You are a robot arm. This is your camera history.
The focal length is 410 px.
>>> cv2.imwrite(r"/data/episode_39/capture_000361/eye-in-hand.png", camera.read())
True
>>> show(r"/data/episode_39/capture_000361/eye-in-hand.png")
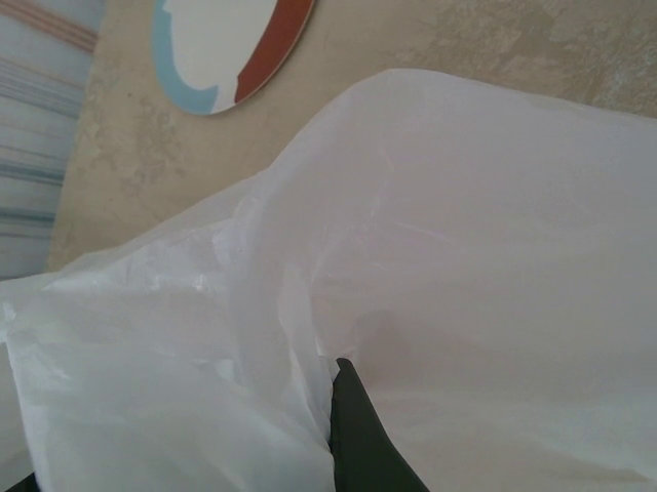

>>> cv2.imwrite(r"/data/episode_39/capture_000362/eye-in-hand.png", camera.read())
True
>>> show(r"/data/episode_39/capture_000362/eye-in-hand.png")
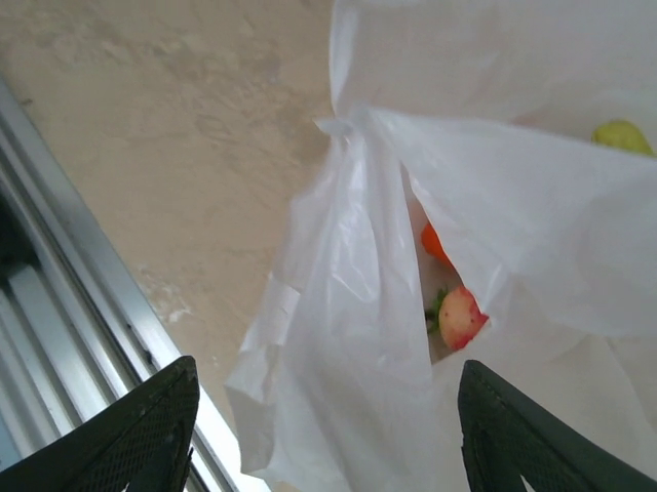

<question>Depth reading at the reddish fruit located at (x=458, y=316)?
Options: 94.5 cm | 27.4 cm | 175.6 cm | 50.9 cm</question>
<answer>27.4 cm</answer>
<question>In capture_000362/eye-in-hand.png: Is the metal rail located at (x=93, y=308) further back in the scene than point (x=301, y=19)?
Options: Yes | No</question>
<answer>No</answer>
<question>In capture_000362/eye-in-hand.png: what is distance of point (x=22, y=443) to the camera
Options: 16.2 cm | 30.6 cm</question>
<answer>30.6 cm</answer>
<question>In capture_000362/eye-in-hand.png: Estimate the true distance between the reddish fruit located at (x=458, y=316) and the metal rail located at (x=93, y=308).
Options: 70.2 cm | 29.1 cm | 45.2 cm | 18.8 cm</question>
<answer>29.1 cm</answer>
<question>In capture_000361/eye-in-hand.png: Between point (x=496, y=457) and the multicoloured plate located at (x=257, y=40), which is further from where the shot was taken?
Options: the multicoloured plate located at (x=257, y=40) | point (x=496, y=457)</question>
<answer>the multicoloured plate located at (x=257, y=40)</answer>
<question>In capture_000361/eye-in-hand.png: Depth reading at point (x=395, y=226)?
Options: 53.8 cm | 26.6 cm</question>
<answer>26.6 cm</answer>
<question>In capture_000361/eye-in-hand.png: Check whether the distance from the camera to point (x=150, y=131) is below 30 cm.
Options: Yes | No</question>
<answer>No</answer>
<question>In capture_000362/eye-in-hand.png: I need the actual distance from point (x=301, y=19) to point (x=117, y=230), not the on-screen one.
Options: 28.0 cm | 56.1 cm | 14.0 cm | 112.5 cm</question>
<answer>28.0 cm</answer>
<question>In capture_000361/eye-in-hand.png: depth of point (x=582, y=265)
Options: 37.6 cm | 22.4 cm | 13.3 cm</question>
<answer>22.4 cm</answer>
